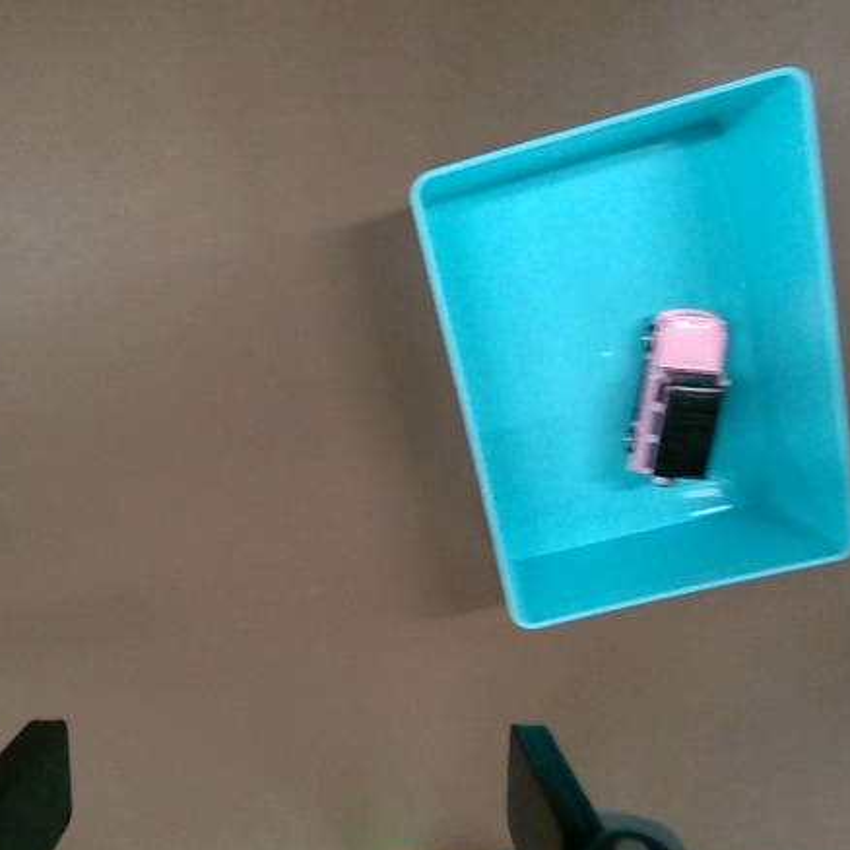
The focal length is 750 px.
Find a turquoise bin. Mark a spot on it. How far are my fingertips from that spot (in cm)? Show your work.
Where the fingertips would meet: at (295, 742), depth ~ 16.4 cm
Turquoise bin: at (684, 202), depth ~ 54.9 cm
Forward = object depth - fingertip depth = 54.9 - 16.4 = 38.5 cm
Right of the fingertips ~ 26.0 cm
Down from the fingertips ~ -25.5 cm
Straight-line distance = sqrt(forward**2 + right**2 + down**2) = sqrt(38.5**2 + 26.0**2 + (-25.5)**2) = 53.0 cm
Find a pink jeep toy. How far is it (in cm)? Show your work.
Location: (684, 387)
Edge pixels: (665, 483), (696, 309)
Size in pixels = sqrt((696 - 665)**2 + (483 - 309)**2) = 177 px
Actual size ~ 12.9 cm
Distance from the camera = focal length * actual size / size in pixels = 750 * 12.9 / 177 = 54.7 cm
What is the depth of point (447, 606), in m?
0.638
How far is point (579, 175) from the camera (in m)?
0.548
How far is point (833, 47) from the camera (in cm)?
51.6
